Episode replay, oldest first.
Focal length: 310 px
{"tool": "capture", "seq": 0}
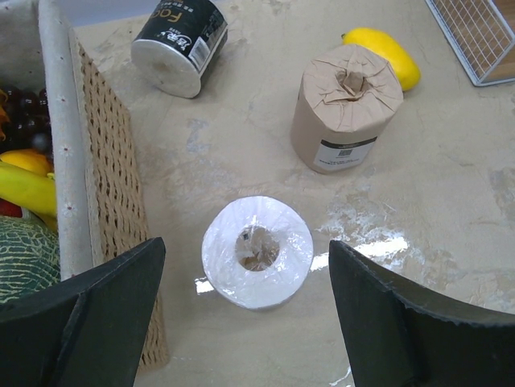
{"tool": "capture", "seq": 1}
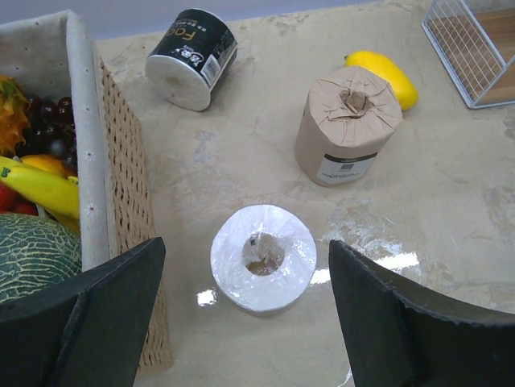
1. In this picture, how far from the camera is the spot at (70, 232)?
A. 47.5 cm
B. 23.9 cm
B.
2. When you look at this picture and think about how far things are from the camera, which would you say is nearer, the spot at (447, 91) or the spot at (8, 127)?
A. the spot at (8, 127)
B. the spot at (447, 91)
A.
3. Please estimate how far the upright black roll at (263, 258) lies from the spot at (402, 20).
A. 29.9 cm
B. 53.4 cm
B.
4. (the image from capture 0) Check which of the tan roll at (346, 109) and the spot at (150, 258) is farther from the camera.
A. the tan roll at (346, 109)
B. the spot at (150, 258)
A.
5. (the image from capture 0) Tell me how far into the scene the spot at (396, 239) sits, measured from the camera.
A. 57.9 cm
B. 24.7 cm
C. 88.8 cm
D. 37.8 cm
D.
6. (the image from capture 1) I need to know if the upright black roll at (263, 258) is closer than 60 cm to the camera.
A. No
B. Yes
B.
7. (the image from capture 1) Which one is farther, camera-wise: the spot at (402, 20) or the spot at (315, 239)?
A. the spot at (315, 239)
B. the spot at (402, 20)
B.
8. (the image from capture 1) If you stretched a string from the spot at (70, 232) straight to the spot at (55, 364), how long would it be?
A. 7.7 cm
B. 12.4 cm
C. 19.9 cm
C.
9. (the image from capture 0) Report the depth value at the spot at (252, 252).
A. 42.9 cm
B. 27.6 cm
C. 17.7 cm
B.
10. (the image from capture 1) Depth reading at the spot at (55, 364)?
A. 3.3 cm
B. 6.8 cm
B.
